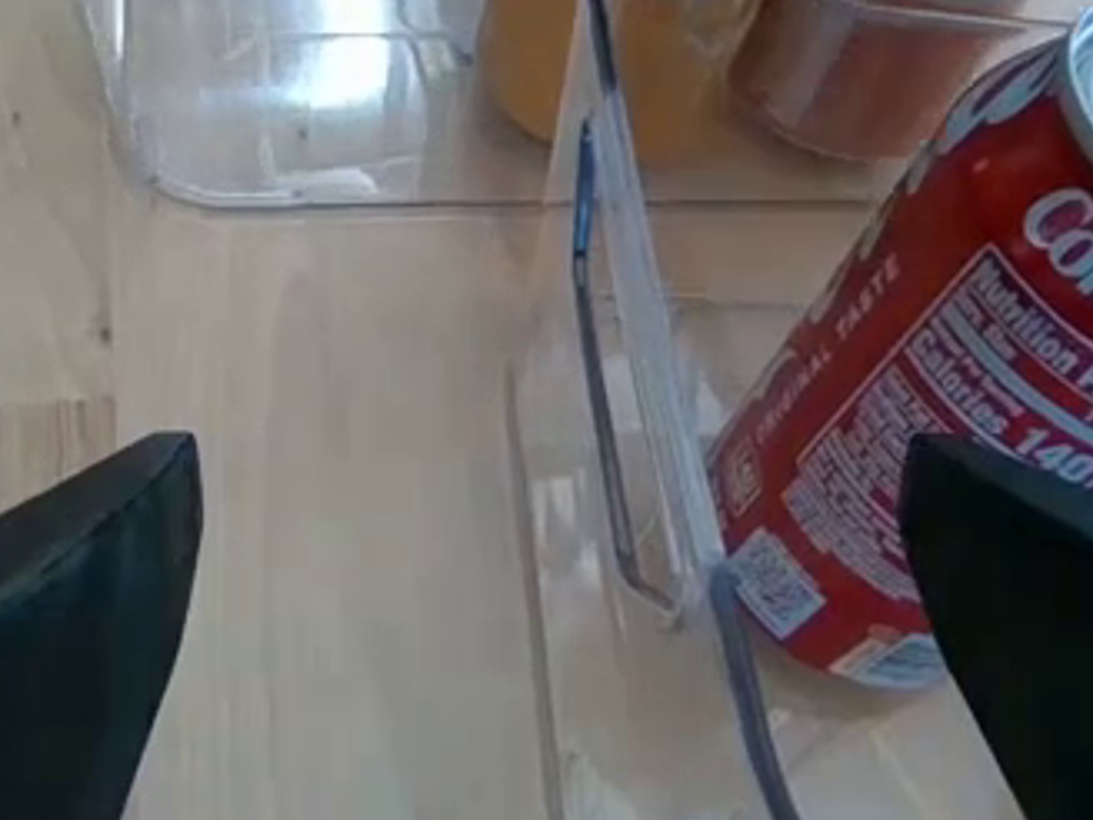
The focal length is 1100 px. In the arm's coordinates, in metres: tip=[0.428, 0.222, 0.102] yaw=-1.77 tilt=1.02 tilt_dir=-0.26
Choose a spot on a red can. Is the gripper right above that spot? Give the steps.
Red can: pixel (1068, 348)
Spot straight below the gripper: (469, 798)
Gap right in the image: about 0.069 m
Gap up in the image: about 0.032 m
Image right, in the arm's axes = (cos(yaw), sin(yaw)) = (cos(-1.77), sin(-1.77)) = (-0.198, -0.980)
Image up, in the arm's axes = (-sin(yaw), cos(yaw)) = (0.980, -0.198)
Move = gap right * image right + gap up * image up = 0.069 * (-0.198, -0.980) + 0.032 * (0.980, -0.198) = (0.018, -0.074) m
Target = tip + move = (0.428, 0.222) + (0.018, -0.074) = (0.446, 0.148) m
Length of the move = sqrt(0.018^2 + (-0.074)^2) = 0.076 m
Lined up (within 0.02 m)? 0.076 >= 0.02, so no
